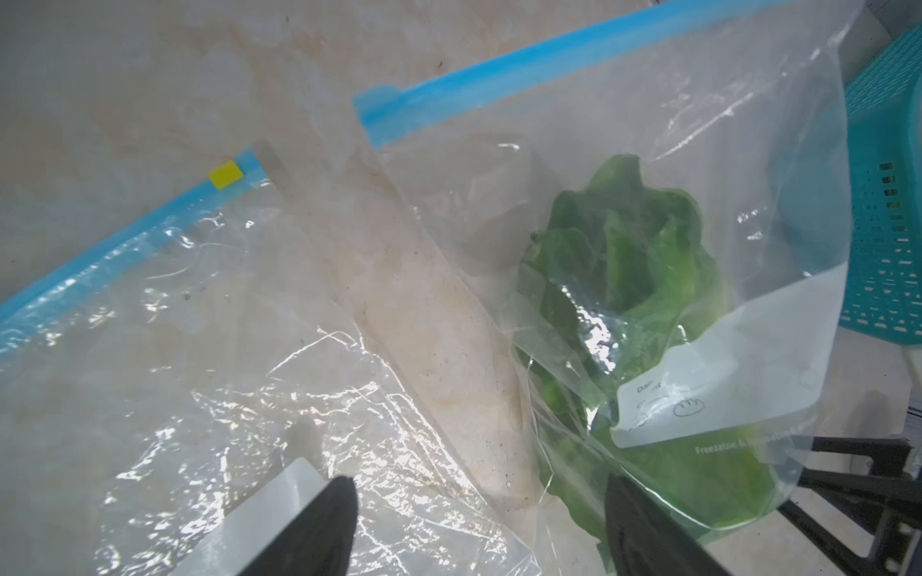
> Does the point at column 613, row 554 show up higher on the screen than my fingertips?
No.
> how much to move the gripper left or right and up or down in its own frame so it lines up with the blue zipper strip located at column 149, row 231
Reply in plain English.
Go 6.2 inches left and 1.8 inches up.
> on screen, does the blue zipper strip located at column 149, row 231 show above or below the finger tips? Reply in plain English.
In the camera image, the blue zipper strip located at column 149, row 231 is above the finger tips.
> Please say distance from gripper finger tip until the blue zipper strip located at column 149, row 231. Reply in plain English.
The gap is 7.4 inches.
